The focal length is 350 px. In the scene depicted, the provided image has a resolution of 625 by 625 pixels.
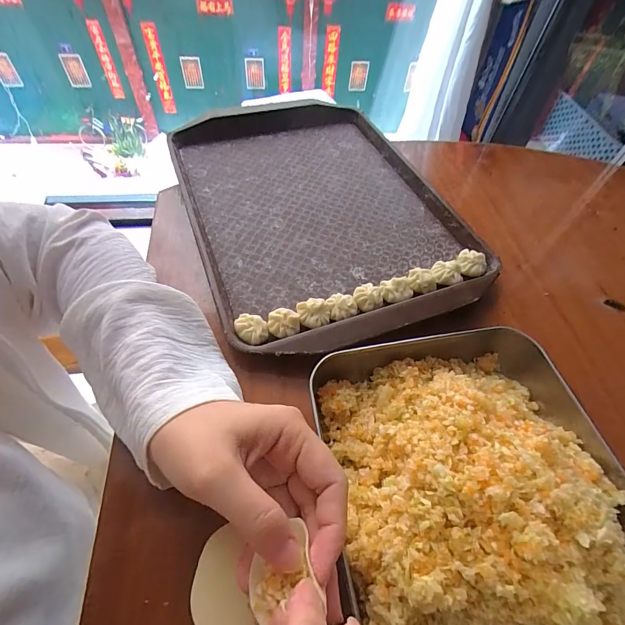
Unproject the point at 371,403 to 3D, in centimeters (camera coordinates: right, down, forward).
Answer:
(4.7, 7.2, 27.4)

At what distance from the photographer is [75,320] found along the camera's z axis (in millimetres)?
261

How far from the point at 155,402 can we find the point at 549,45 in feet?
4.640

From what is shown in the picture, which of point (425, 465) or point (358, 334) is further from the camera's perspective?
point (358, 334)

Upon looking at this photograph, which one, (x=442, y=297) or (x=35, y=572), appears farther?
(x=442, y=297)

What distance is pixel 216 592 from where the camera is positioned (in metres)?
0.197

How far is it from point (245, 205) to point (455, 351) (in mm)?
296

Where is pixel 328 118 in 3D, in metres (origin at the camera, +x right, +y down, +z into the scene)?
(0.027, -0.316, 0.564)

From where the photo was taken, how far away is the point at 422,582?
18.2 cm

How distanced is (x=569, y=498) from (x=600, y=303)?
28.1cm

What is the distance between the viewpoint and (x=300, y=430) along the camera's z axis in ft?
0.639

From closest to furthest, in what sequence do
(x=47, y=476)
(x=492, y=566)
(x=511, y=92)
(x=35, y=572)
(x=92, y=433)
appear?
1. (x=492, y=566)
2. (x=35, y=572)
3. (x=47, y=476)
4. (x=92, y=433)
5. (x=511, y=92)

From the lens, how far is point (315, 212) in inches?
16.95

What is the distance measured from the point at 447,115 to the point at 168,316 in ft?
4.375

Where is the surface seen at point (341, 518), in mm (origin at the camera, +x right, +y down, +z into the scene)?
(15, 106, 177)

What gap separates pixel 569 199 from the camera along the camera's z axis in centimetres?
46.8

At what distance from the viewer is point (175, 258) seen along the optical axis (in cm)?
37.7

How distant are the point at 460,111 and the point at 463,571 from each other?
1.409 m

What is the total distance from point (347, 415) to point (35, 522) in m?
0.246

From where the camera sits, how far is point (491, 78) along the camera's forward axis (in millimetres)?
1134

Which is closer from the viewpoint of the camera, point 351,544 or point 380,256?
point 351,544

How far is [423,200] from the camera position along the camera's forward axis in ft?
1.506

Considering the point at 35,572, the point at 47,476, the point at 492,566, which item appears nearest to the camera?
the point at 492,566
